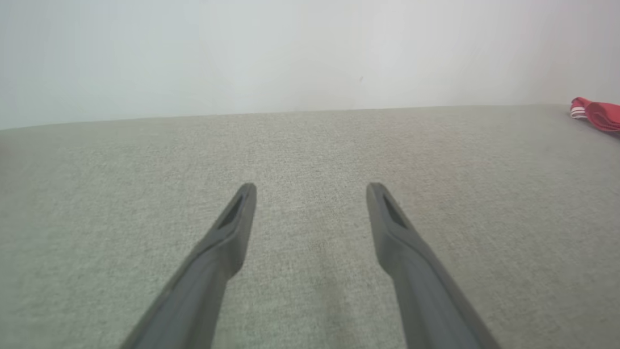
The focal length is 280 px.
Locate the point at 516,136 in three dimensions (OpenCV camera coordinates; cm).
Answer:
(23.6, -4.4, 31.2)

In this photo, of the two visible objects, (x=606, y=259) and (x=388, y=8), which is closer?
(x=606, y=259)

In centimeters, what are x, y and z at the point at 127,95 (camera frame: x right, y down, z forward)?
(-28.8, -12.6, 42.8)

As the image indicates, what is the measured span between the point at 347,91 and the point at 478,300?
441mm

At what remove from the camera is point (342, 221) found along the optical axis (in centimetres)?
17.6

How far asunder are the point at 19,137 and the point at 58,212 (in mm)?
163

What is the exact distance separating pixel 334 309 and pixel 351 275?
0.021 m

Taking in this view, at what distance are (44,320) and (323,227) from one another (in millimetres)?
145

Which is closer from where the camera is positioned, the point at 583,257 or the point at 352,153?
the point at 583,257

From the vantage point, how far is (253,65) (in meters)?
0.455

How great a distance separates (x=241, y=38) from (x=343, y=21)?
0.168 metres

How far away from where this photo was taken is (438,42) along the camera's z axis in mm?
514

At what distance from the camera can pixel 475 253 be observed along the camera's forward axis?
0.535 ft

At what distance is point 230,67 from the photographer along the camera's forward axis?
0.447 m

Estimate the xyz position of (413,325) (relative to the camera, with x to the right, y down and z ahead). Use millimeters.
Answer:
(27, 40, 70)

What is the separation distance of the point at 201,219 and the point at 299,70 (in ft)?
1.229

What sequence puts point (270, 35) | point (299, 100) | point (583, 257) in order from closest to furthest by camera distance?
point (583, 257)
point (270, 35)
point (299, 100)

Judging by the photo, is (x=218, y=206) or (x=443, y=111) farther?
(x=443, y=111)

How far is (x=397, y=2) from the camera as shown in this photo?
0.459m

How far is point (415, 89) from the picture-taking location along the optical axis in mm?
554

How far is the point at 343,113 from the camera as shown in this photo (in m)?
0.342

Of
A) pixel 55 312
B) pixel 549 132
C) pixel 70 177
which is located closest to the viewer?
pixel 55 312

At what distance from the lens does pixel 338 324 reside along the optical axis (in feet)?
0.409
